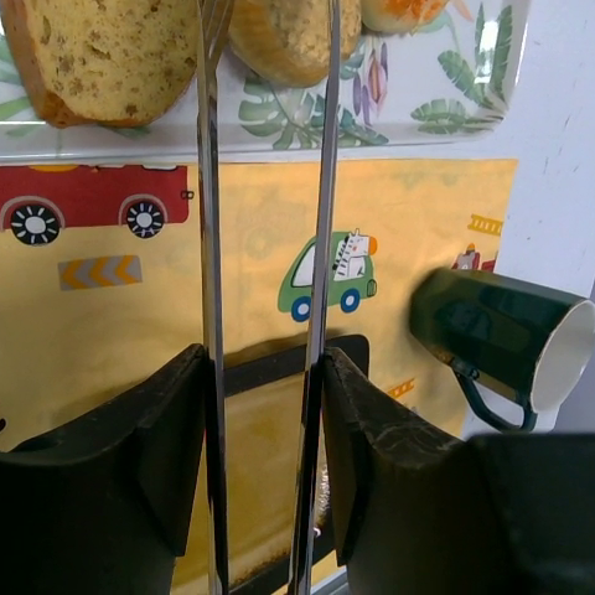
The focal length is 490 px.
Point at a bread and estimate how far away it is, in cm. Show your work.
Pixel: (110, 62)
Edge pixels: (15, 63), (195, 63)
Span in the image = 195 - 15 = 180 px
True span: about 6.6 cm
Distance from the camera = focal length * true span / span in the image = 490 * 6.6 / 180 = 18.0 cm
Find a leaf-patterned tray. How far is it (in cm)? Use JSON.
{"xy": [433, 86], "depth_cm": 31.8}
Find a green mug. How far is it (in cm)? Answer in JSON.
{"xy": [516, 337], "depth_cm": 31.1}
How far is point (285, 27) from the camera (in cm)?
19.9
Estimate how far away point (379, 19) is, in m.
0.249
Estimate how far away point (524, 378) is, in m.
0.305
